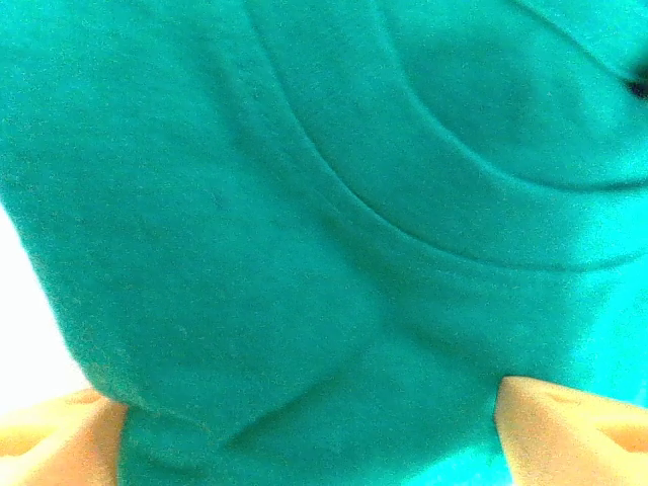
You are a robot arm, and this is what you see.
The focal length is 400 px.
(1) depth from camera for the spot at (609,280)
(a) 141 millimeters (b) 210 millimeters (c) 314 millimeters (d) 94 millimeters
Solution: d
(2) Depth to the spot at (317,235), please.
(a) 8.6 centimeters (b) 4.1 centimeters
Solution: a
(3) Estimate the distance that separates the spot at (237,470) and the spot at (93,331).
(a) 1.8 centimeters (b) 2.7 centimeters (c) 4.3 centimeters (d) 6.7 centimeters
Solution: c
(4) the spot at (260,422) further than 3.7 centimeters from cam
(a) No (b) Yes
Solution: b
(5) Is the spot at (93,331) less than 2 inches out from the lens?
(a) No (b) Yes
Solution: a
